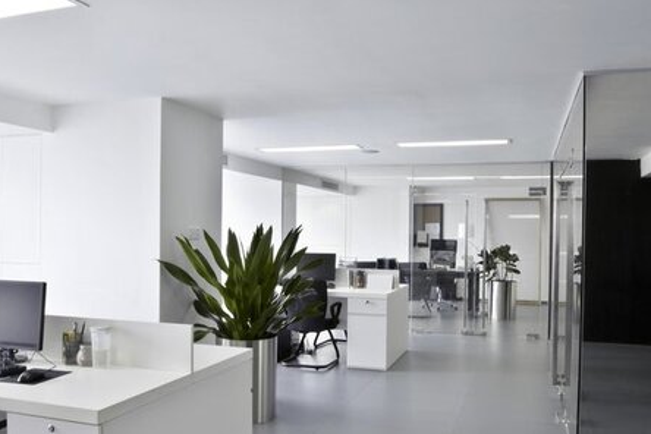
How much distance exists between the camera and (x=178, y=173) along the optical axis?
5.23m

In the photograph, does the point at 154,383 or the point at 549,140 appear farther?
the point at 549,140

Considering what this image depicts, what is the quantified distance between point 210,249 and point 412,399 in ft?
7.51

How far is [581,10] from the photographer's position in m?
3.00

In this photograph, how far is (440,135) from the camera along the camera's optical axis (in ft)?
21.7

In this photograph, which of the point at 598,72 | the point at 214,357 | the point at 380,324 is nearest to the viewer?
the point at 214,357

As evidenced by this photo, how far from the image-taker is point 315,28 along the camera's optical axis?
332cm

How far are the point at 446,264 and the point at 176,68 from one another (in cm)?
617

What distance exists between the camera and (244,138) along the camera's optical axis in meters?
7.01

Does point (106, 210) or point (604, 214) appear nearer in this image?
point (106, 210)

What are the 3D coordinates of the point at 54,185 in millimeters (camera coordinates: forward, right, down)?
(5399, -2443, -274)

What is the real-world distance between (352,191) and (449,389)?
602cm

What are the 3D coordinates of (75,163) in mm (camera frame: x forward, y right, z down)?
(5330, -2225, -466)

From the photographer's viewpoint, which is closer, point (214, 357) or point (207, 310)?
point (214, 357)

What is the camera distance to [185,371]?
286cm

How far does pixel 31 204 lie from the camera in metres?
5.55

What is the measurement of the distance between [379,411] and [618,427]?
75.1 inches

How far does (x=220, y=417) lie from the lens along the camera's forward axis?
3.01 meters

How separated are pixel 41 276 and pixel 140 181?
4.46 ft

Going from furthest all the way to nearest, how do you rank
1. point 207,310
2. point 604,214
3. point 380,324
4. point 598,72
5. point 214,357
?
point 604,214 > point 380,324 > point 207,310 > point 598,72 > point 214,357

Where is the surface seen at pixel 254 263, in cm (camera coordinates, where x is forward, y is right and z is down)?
(468, -56, 37)

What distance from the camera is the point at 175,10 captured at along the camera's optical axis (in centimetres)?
309

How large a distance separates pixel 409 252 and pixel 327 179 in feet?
8.17
